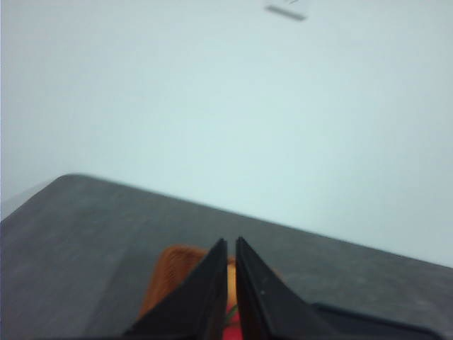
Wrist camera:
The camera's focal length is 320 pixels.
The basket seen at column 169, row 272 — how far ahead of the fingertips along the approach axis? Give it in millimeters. 290 mm
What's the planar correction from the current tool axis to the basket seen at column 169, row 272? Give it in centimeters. 9.4 cm to the left, 23.8 cm down
